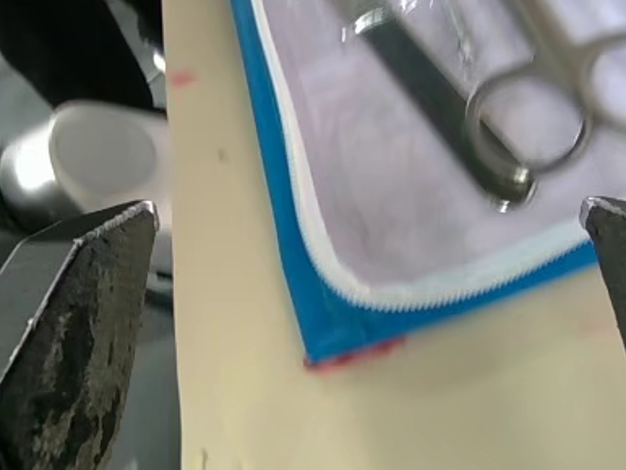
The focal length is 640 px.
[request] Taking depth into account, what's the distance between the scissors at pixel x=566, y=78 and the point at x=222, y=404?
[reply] 4.0 inches
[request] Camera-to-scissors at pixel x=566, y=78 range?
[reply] 5.4 inches
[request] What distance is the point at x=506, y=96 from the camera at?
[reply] 5.5 inches
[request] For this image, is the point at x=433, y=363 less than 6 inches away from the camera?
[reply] Yes
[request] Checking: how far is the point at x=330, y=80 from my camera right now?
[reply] 6.3 inches
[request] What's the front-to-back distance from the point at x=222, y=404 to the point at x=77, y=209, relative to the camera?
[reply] 8.2 inches
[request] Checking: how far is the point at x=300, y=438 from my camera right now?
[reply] 4.8 inches
